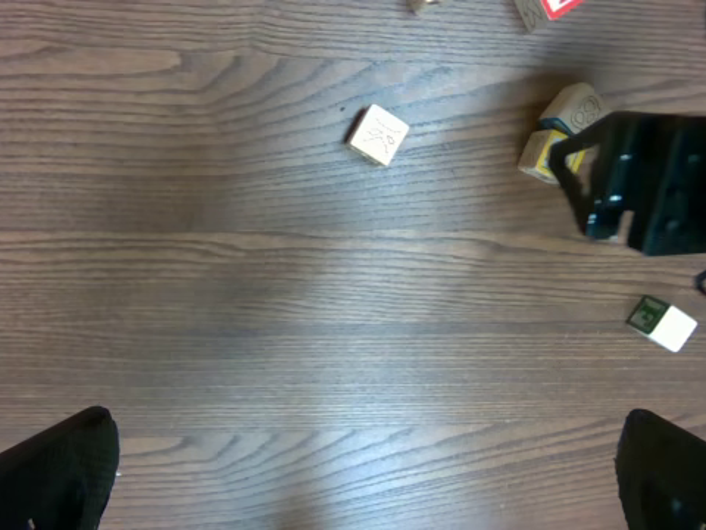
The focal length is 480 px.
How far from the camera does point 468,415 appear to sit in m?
0.399

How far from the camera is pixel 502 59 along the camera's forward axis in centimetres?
34.3

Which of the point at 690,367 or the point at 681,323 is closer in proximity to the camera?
the point at 681,323

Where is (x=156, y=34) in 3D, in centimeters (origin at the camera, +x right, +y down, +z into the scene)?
(-13.0, -15.2, 31.5)

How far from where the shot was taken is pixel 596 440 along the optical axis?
1.376 ft

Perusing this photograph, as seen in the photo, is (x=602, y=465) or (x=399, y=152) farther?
(x=602, y=465)

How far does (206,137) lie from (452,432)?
0.302 meters

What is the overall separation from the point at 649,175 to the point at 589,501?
0.337 m

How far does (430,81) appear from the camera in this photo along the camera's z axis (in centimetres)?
34.1

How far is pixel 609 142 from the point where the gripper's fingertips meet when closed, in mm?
215

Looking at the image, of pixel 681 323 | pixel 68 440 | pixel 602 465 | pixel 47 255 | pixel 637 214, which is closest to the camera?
pixel 68 440

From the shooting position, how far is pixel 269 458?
1.268ft

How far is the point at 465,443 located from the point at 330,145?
270 mm

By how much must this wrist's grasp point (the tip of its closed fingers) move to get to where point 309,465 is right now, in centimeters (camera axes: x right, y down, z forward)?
(-3.6, 13.1, 29.7)

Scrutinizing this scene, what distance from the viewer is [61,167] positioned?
325mm

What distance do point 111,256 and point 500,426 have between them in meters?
0.337

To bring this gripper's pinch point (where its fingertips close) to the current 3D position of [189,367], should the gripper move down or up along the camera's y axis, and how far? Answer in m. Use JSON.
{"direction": "down", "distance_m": 0.044}

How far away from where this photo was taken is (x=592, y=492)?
0.430 m

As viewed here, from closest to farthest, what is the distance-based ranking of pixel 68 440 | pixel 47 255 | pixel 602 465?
pixel 68 440 < pixel 47 255 < pixel 602 465

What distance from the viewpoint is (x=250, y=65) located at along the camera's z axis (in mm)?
326

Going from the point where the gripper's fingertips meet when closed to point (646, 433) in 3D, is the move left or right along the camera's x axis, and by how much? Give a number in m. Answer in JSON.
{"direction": "right", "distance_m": 0.052}

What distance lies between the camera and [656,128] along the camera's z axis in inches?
8.88

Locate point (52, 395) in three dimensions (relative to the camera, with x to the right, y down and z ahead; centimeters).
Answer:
(-22.4, 9.7, 35.6)

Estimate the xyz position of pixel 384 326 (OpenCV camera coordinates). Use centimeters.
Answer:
(2.5, 4.8, 37.5)

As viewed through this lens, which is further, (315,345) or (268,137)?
(315,345)

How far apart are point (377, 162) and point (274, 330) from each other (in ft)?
0.482

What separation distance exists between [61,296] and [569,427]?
42.2cm
